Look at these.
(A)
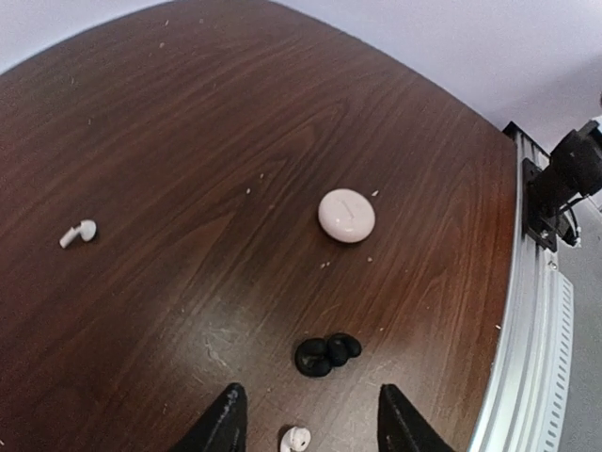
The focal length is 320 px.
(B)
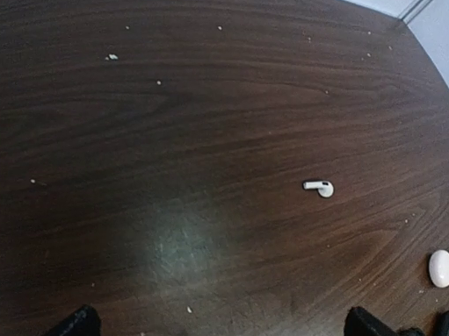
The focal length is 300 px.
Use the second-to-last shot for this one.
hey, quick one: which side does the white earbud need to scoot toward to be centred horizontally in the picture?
right
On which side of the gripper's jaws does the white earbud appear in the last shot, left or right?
right
